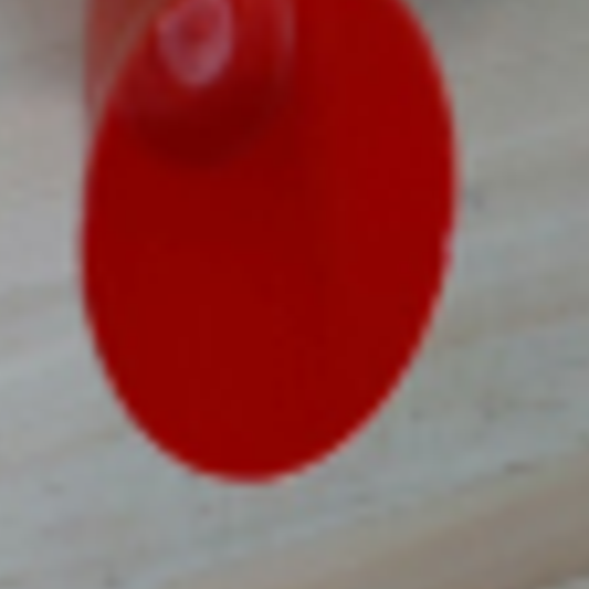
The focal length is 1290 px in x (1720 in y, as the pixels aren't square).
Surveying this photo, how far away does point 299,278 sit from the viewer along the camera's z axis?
11.74 inches

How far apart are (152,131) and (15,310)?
49 mm

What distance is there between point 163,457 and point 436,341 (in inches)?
3.22

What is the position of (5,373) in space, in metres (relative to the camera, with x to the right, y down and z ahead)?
(-0.075, 0.015, 0.338)

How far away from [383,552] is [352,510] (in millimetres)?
17

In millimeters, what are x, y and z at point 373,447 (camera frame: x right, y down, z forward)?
(23, 33, 376)

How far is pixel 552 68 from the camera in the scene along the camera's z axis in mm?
355

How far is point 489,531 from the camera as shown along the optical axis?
396 mm

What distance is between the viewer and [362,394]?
0.275 m

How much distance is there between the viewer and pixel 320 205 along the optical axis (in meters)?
0.306

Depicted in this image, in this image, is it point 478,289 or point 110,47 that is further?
point 478,289

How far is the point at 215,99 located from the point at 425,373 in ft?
0.291

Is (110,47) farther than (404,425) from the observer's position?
No

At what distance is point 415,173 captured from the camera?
0.898ft

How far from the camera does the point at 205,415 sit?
27.2 centimetres

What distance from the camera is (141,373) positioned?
0.266m

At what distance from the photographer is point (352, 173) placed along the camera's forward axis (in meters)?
0.300

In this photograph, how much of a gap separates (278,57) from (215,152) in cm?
2.4

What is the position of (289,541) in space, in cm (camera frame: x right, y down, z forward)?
(-0.2, 5.4, 37.8)

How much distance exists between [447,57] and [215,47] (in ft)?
0.204
